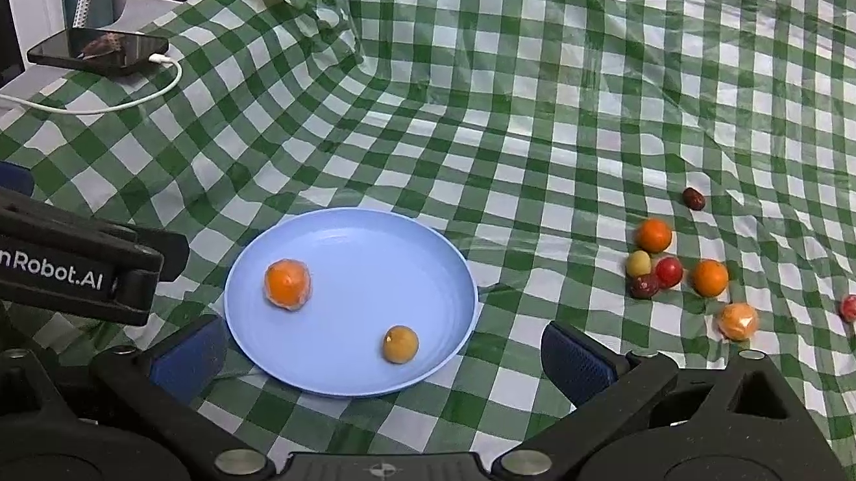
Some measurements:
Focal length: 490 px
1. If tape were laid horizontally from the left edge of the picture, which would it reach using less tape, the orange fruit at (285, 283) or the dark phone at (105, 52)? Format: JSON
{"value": "the dark phone"}
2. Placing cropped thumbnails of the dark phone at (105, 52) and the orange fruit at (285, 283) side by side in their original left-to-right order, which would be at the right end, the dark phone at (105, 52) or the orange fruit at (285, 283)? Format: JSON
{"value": "the orange fruit"}
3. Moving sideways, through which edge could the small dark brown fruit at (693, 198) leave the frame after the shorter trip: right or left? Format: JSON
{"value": "right"}
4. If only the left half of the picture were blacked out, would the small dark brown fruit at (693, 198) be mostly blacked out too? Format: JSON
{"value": "no"}
